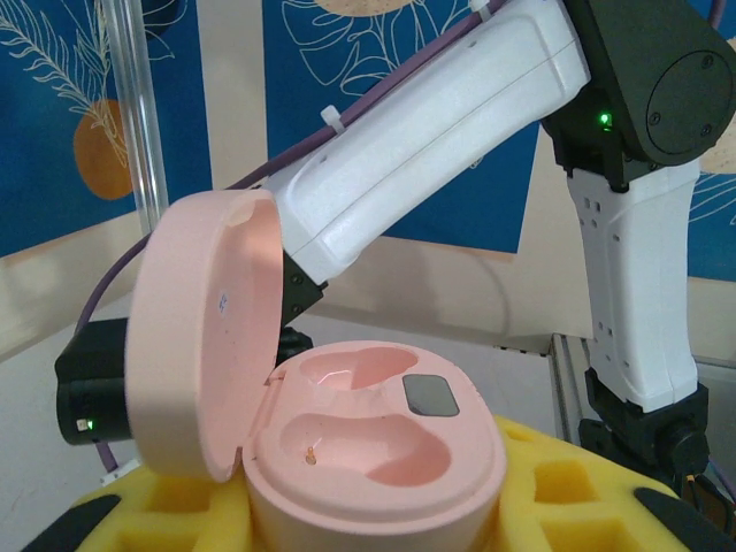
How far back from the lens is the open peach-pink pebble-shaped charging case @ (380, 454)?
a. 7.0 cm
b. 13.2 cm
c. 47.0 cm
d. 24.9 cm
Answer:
a
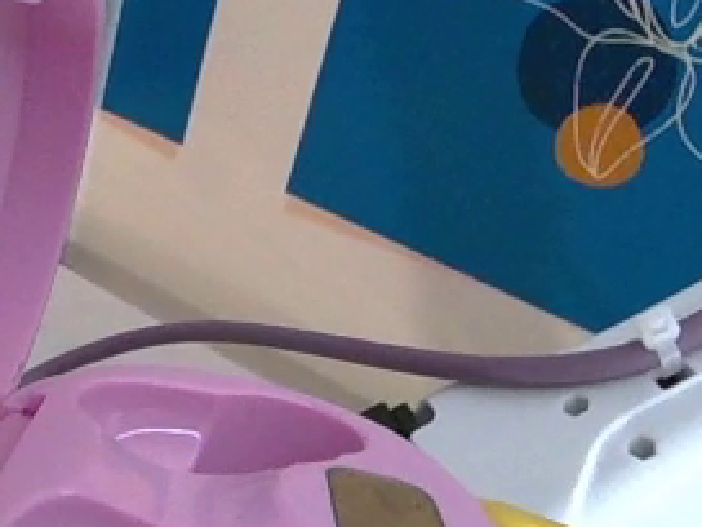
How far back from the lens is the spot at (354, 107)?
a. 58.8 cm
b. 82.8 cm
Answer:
b
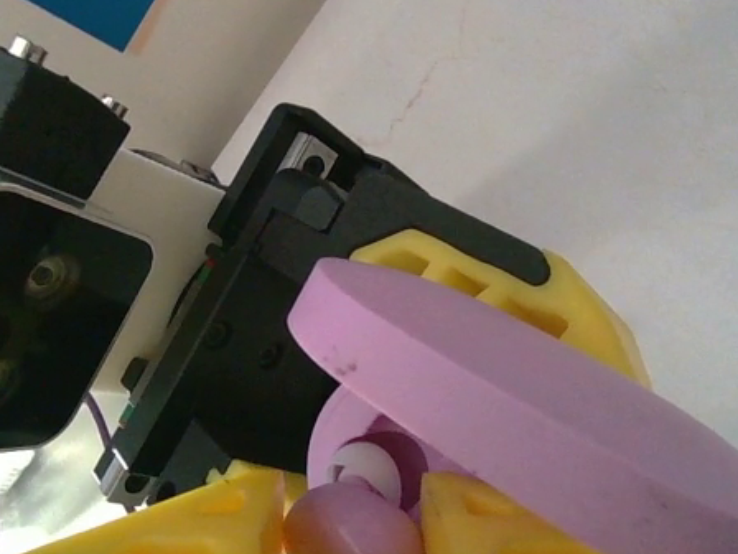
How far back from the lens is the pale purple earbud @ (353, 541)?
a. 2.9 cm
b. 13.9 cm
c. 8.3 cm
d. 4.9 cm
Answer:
c
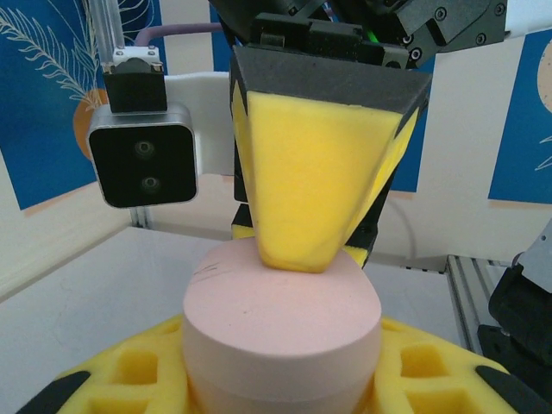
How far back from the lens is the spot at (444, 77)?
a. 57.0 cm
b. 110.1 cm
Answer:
a
